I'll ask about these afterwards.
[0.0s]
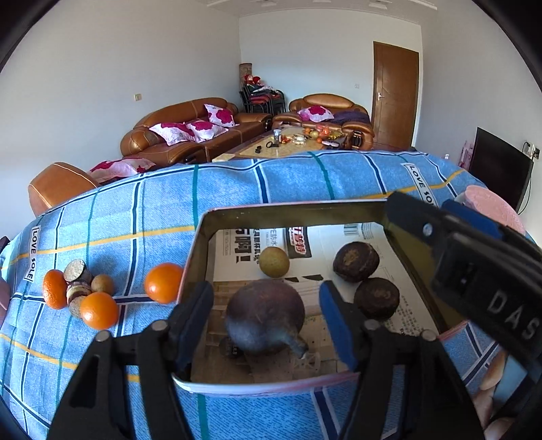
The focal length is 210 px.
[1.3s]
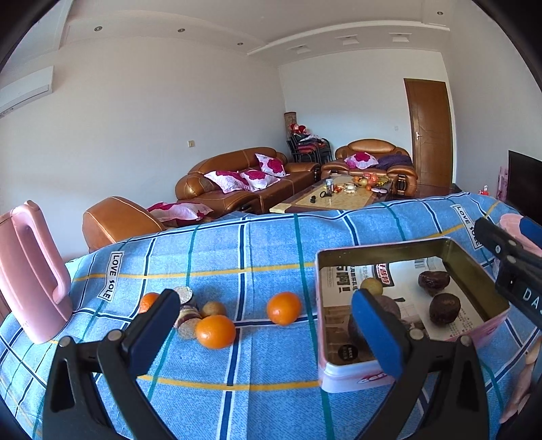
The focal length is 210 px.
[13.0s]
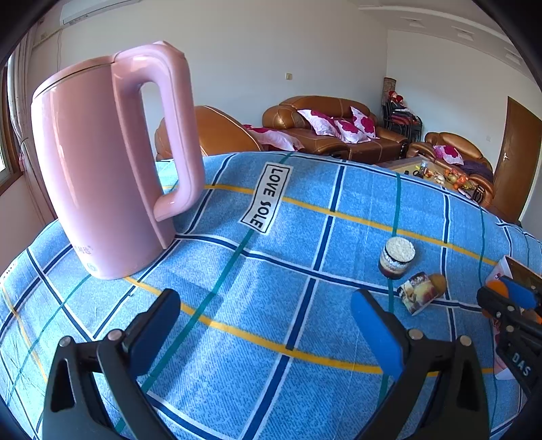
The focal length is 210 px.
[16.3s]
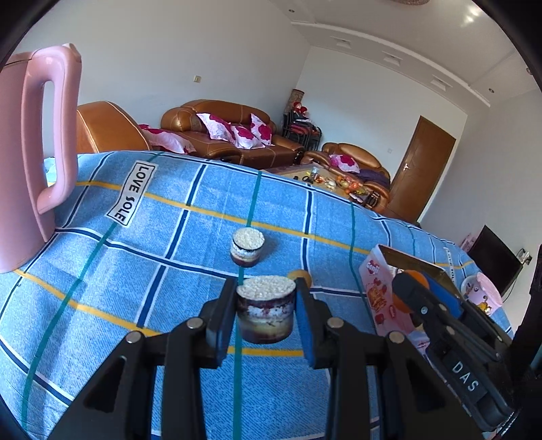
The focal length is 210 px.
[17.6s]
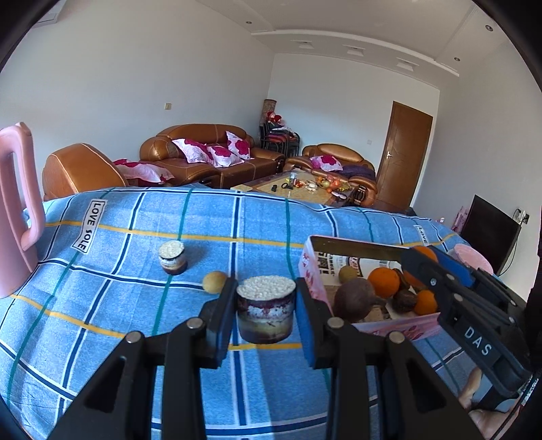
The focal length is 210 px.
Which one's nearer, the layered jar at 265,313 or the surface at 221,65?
That would be the layered jar at 265,313.

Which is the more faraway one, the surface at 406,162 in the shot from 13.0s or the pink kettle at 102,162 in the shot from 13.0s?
That's the surface at 406,162 in the shot from 13.0s.

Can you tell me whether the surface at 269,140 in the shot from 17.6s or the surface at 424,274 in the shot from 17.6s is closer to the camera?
Closer: the surface at 424,274 in the shot from 17.6s

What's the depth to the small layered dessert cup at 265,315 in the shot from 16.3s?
98mm or so.

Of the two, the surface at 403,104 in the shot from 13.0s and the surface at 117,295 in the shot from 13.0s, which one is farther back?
It's the surface at 403,104 in the shot from 13.0s.

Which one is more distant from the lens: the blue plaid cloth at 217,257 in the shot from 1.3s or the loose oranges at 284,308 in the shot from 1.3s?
The blue plaid cloth is further away.

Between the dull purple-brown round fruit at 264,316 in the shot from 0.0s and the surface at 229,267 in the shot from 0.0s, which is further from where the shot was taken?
The farther one is the surface at 229,267 in the shot from 0.0s.

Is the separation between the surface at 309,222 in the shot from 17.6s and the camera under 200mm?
no

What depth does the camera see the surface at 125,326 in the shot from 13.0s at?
Looks like 135mm.

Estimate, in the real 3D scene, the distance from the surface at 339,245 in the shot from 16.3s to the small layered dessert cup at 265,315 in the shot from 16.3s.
Approximately 218mm.

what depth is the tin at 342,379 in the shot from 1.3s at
Roughly 108mm.

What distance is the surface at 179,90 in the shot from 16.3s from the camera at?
Maybe 1847mm.

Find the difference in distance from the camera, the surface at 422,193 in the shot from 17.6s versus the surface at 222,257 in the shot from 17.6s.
Close to 2854mm.

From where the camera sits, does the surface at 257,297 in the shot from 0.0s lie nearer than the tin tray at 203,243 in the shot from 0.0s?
yes

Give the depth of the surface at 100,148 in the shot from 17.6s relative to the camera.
I'd estimate 1507mm.

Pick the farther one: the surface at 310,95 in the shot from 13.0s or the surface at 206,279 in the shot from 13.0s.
That would be the surface at 310,95 in the shot from 13.0s.

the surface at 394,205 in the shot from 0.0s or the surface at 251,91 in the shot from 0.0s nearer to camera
The nearer one is the surface at 394,205 in the shot from 0.0s.

